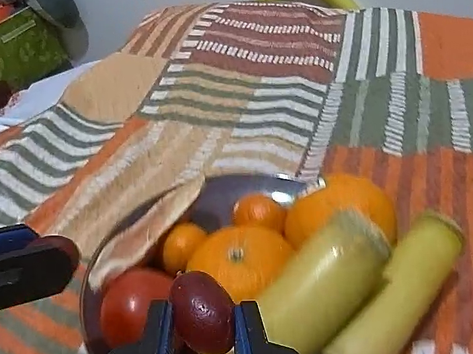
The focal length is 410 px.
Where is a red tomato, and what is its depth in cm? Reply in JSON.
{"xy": [135, 306], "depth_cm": 19.7}
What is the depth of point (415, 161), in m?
0.299
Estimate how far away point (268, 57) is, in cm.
47.2
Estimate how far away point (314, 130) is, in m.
0.374
